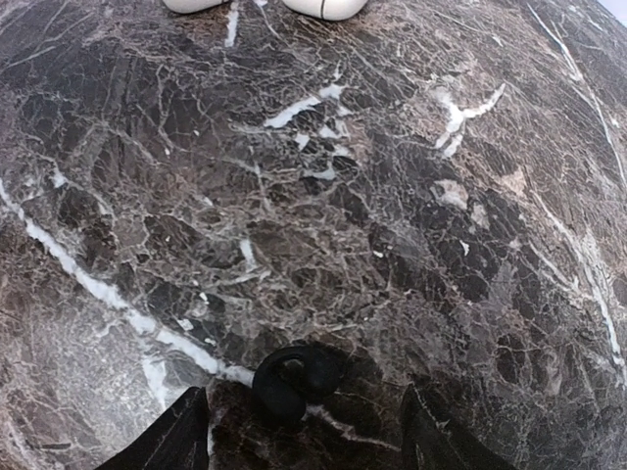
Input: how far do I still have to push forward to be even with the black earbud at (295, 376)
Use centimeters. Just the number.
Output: 0.8
